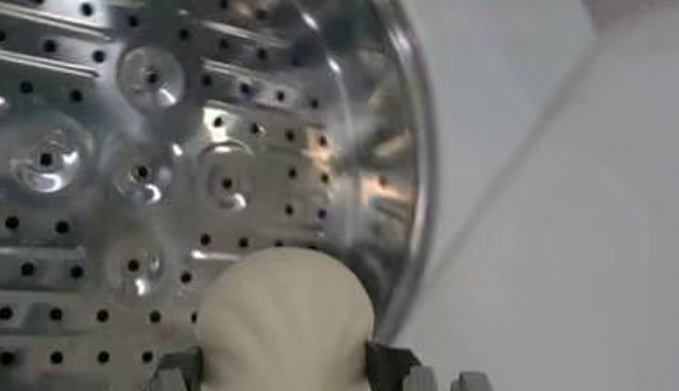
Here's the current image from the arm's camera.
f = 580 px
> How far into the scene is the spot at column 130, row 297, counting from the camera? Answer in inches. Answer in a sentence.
The camera depth at the spot at column 130, row 297 is 11.9 in.
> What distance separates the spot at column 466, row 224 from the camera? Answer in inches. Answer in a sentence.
Looking through the camera, the spot at column 466, row 224 is about 25.7 in away.
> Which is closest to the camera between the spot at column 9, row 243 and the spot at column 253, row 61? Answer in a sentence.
Of the spot at column 9, row 243 and the spot at column 253, row 61, the lower depth value goes to the spot at column 9, row 243.
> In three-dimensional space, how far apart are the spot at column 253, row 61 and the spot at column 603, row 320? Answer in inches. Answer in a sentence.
The spot at column 253, row 61 and the spot at column 603, row 320 sit about 17.2 in from each other.
